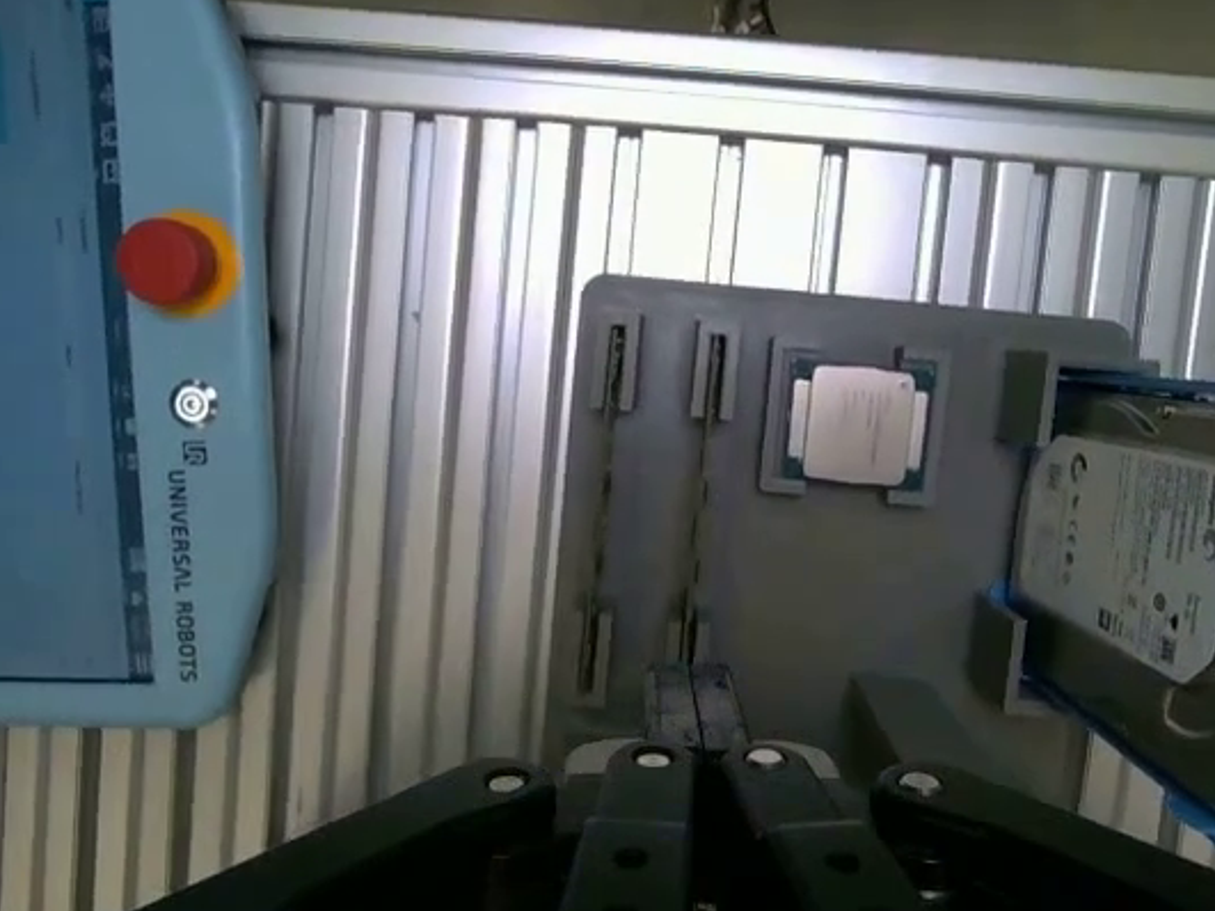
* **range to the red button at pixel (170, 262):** 29.6 cm.
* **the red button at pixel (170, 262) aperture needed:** 3.1 cm.
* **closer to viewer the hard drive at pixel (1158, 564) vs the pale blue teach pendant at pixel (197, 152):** The hard drive.
